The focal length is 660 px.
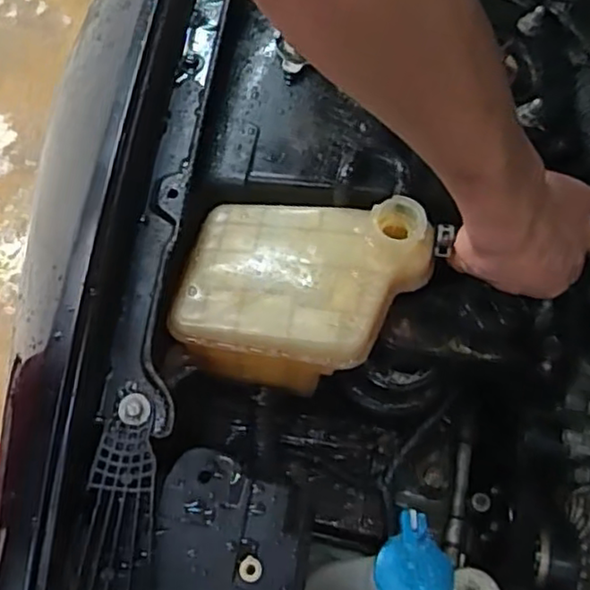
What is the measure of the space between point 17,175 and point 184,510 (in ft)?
4.156

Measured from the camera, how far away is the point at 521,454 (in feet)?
2.254

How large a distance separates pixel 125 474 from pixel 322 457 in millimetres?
255

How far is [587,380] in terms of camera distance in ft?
1.930

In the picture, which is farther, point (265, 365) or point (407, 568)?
point (265, 365)

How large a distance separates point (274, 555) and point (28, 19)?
1740 mm

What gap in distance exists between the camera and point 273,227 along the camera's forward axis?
1.665 feet

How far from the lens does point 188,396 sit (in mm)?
671

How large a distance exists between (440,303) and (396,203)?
0.108m

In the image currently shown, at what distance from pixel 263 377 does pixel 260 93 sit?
23.2 cm

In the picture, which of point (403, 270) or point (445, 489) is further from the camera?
point (445, 489)

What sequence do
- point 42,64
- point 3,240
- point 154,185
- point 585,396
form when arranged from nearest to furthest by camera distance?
point 154,185 < point 585,396 < point 3,240 < point 42,64

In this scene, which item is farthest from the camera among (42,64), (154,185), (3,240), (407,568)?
(42,64)

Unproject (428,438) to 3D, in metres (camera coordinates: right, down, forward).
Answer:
(0.129, 0.138, 0.634)

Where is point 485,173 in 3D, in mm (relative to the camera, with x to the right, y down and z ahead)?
(100, -64, 342)

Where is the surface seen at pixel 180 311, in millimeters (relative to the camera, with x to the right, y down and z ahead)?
(-84, 12, 484)

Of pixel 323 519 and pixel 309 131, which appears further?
pixel 323 519

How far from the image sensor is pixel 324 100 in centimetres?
53.4

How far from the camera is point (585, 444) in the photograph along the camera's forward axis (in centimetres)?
62.1

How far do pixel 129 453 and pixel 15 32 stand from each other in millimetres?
1643

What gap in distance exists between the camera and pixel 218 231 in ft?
1.676

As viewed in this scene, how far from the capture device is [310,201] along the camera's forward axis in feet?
1.703

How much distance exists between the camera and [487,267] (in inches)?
16.99
